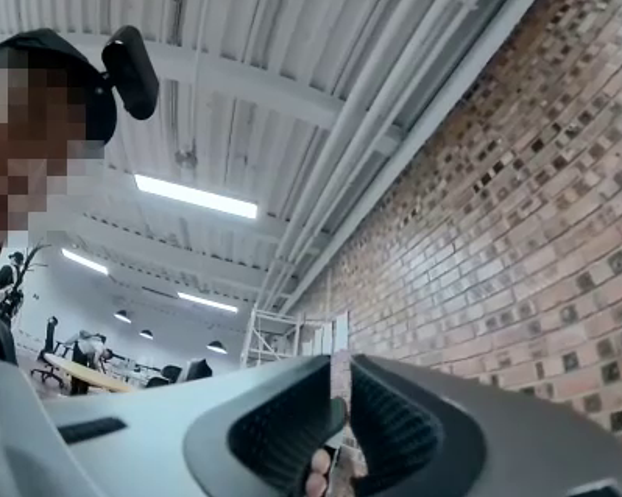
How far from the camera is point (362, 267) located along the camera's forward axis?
5.720 ft

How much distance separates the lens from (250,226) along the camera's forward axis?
2905 millimetres

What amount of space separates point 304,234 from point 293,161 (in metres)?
0.775

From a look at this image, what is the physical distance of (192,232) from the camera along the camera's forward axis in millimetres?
3567

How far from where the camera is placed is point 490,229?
72.4 centimetres

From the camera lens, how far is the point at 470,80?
36.18 inches

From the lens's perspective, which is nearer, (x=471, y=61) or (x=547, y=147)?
(x=547, y=147)

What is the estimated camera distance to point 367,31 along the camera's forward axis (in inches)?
48.19

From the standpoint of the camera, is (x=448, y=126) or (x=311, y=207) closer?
(x=448, y=126)

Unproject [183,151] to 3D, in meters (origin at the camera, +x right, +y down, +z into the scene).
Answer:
(-1.047, -0.760, 1.727)

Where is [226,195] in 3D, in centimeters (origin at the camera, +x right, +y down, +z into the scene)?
(-74.2, -45.6, 200.4)

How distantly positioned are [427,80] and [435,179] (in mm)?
982

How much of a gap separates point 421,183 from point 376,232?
0.531 meters

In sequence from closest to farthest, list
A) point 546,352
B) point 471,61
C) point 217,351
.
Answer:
point 546,352, point 471,61, point 217,351

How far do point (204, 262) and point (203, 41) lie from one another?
342.4 cm

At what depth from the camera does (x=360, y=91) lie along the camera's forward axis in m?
1.239

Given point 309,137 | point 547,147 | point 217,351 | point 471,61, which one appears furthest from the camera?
point 217,351

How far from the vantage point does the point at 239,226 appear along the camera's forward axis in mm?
2865

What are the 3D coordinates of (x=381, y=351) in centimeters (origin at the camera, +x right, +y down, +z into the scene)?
(37.6, 57.5, 121.4)

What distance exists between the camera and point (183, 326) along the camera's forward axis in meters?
4.831

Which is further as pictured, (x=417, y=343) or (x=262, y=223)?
(x=262, y=223)

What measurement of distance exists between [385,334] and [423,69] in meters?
1.525

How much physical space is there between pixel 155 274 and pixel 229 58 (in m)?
4.770
